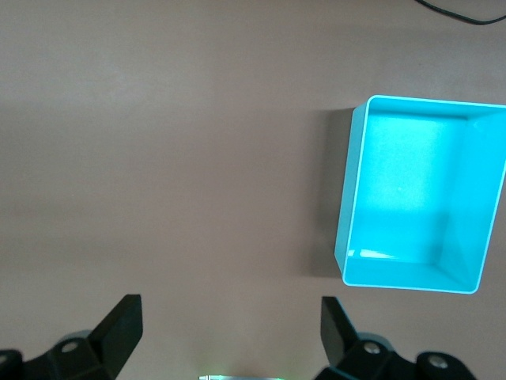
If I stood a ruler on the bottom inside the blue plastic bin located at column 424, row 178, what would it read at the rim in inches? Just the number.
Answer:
4.1
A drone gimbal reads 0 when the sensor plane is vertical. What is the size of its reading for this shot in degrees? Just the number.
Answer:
79
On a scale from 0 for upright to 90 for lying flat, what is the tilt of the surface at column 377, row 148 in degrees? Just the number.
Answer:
89
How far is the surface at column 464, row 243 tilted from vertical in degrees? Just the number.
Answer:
3
